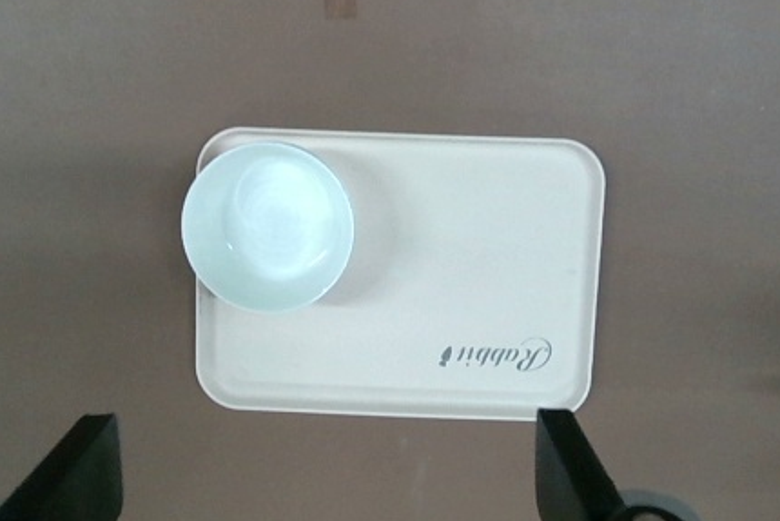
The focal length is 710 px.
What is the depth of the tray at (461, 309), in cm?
55.8
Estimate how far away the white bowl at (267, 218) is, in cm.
49.3
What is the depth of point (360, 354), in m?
0.55
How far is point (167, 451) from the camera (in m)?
0.56
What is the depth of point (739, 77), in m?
0.52
